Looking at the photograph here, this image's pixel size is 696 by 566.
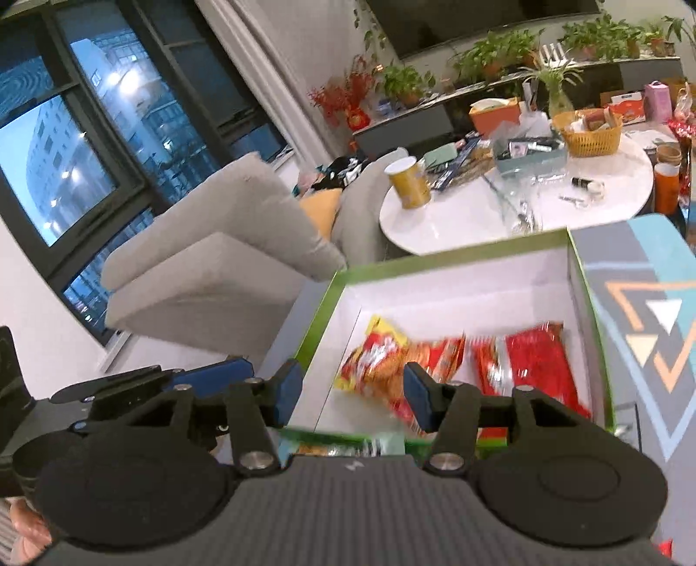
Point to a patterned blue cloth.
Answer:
(643,322)

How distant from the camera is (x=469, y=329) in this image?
31.6 centimetres

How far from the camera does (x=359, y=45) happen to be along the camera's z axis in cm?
175.0

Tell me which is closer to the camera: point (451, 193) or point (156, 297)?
point (156, 297)

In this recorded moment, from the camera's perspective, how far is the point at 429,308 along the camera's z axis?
367 mm

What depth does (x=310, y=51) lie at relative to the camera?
184.0 centimetres

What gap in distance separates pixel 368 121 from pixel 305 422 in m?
2.21

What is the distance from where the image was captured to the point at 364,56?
1801 millimetres

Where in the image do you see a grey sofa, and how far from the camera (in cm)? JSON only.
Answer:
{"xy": [217, 261], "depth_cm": 43.4}

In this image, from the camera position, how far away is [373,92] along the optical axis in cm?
194.3

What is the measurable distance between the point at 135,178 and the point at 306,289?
1.17 m

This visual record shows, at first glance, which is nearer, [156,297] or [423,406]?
[423,406]

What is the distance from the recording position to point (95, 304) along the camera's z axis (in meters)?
0.95

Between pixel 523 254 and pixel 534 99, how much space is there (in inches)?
33.65

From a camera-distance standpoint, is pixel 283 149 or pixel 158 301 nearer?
pixel 158 301

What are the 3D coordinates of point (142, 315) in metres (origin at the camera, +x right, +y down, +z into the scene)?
(-0.433, 0.052, 0.570)

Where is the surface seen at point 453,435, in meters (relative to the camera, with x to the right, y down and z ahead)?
(0.023, 0.032, 0.065)

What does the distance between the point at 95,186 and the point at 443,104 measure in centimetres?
198.3

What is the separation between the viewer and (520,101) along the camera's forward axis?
2.661 ft
